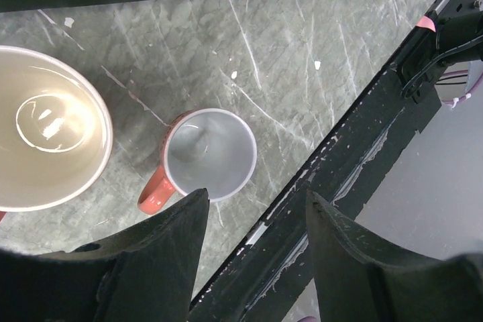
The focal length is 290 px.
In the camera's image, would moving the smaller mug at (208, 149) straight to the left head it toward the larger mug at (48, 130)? Yes
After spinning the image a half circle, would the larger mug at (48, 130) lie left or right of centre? Right
